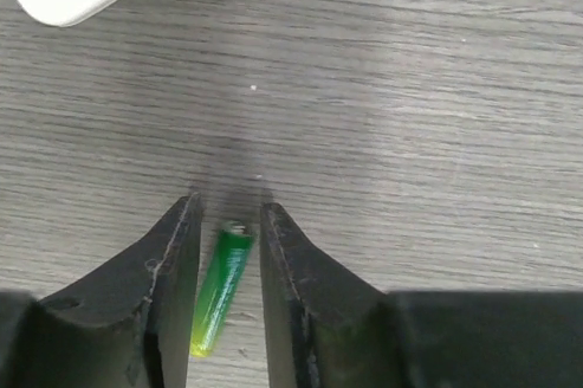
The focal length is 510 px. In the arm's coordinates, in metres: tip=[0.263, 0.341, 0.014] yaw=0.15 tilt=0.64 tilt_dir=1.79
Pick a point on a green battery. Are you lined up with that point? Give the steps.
Green battery: at (233, 247)
Where the gripper would land if lowered vertically: (228, 210)
Error right in the image: about 0.001 m
Error up in the image: about -0.010 m
Image right, in the arm's axes = (cos(yaw), sin(yaw)) = (cos(0.15), sin(0.15)) = (0.989, 0.149)
Image up, in the arm's axes = (-sin(yaw), cos(yaw)) = (-0.149, 0.989)
Move = error right * image right + error up * image up = 0.001 * (0.989, 0.149) + (-0.010) * (-0.149, 0.989) = (0.002, -0.010) m
Target = tip + move = (0.263, 0.341) + (0.002, -0.010) = (0.265, 0.331) m
Distance to move = sqrt(0.002^2 + (-0.010)^2) = 0.010 m
Lined up (within 0.02 m)? 0.010 < 0.02, so yes
